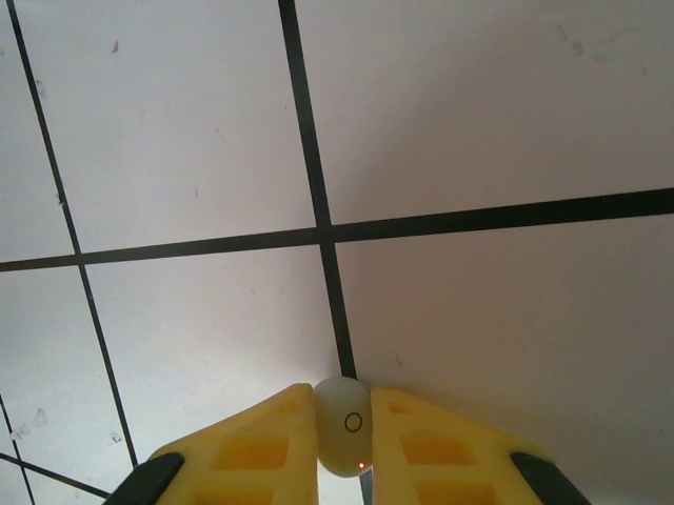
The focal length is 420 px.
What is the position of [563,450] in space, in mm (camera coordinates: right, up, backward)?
(44, -37, -79)

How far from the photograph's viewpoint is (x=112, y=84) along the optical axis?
116mm

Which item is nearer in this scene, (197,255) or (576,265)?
(576,265)

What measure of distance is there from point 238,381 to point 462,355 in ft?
0.213

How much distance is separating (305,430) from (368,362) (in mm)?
28

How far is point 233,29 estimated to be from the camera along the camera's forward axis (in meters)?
0.093

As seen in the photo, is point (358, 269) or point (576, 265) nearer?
point (576, 265)

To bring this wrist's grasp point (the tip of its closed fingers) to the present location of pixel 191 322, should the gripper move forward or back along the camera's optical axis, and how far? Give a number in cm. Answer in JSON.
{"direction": "forward", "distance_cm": 2.9}

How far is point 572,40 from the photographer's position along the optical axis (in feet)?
0.211

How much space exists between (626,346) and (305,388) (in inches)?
2.37

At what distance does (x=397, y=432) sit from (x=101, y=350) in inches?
4.88

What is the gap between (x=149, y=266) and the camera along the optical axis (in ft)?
0.412

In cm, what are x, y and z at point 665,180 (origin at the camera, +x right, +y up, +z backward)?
(5.0, 1.2, -6.3)

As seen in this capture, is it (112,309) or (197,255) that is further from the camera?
(112,309)

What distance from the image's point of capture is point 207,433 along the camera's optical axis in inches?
2.75

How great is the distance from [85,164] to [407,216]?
0.106 m

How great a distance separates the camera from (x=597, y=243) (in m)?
0.069

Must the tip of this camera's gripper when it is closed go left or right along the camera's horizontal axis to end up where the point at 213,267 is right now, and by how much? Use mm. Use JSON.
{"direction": "left", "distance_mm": 35}

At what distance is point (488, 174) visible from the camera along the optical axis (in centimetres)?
7.5

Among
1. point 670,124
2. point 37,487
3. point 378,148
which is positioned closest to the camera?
point 670,124

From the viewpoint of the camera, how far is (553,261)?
73 millimetres

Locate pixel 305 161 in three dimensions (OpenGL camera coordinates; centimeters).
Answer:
(-0.7, 2.1, -9.2)

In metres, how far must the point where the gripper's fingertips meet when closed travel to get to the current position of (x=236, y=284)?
0.043

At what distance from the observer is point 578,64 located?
6.5 centimetres

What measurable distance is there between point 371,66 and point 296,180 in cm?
2.9

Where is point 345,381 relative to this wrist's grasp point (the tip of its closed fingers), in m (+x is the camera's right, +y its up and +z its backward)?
(0.000, 0.006, -0.003)

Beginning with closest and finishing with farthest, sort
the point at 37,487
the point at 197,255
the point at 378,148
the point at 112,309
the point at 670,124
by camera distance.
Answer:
1. the point at 670,124
2. the point at 378,148
3. the point at 197,255
4. the point at 112,309
5. the point at 37,487
